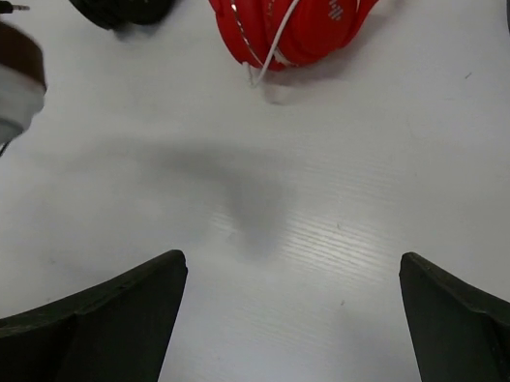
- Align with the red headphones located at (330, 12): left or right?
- right
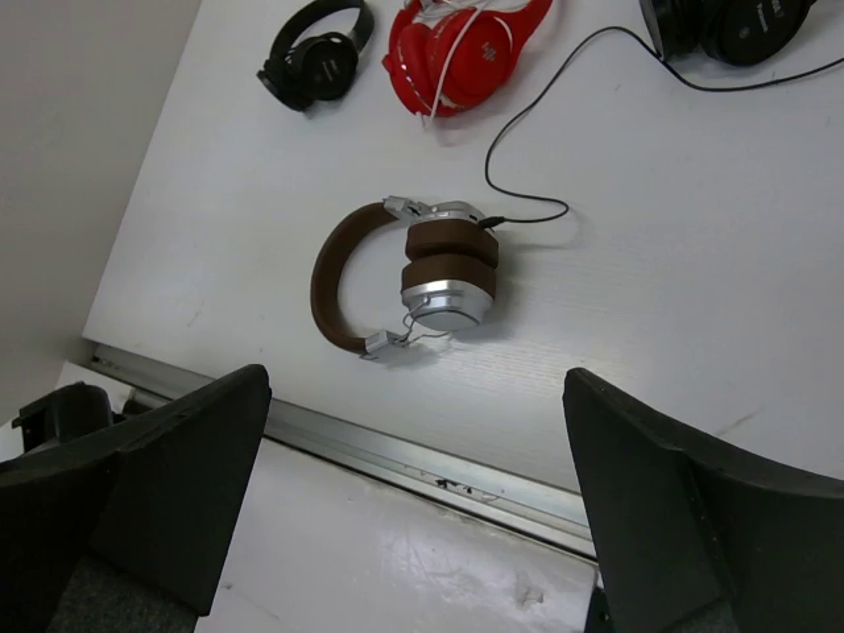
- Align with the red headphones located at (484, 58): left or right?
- right
